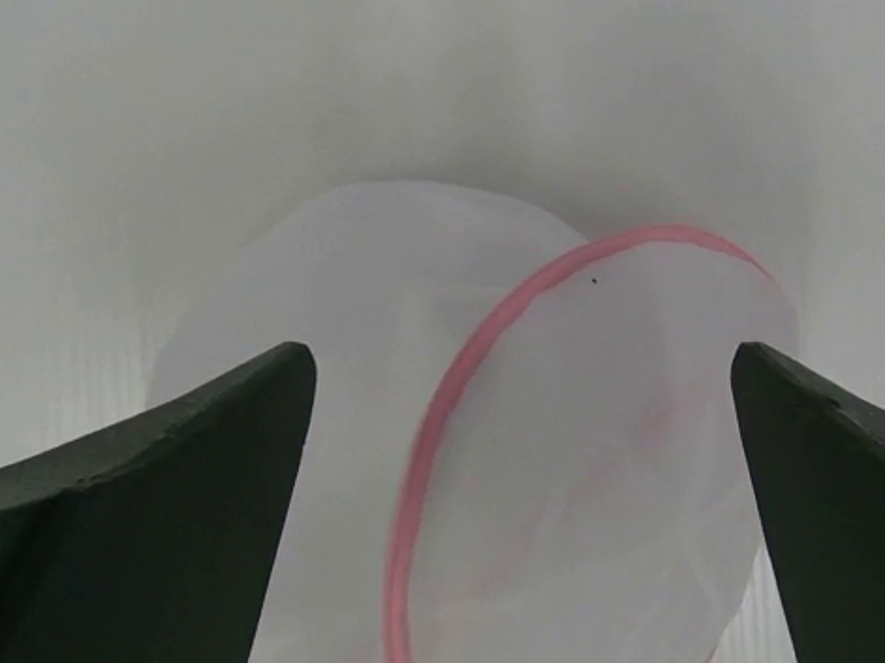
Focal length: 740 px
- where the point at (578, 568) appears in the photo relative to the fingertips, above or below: below
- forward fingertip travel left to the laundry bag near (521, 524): 1.0 cm
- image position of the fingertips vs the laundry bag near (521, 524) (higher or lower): higher
